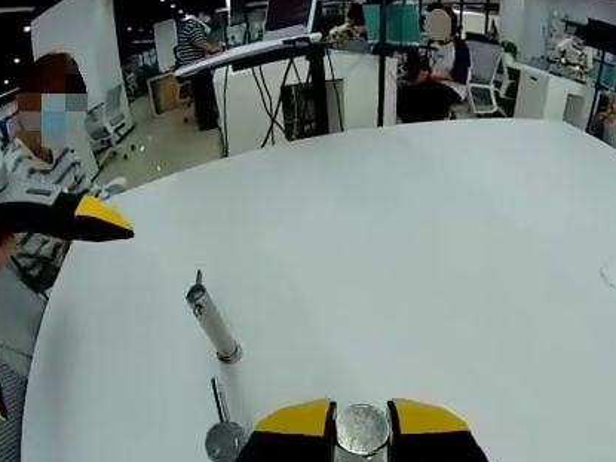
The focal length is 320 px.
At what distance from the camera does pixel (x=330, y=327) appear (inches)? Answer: The depth is 8.4in.
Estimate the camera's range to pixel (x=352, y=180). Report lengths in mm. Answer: Looks like 389mm.
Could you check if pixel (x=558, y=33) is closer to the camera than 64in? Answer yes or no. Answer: No.
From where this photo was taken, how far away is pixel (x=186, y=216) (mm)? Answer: That's 364mm.
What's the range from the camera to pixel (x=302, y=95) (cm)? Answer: I'd say 214.4cm.
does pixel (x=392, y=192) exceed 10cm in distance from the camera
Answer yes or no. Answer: Yes.
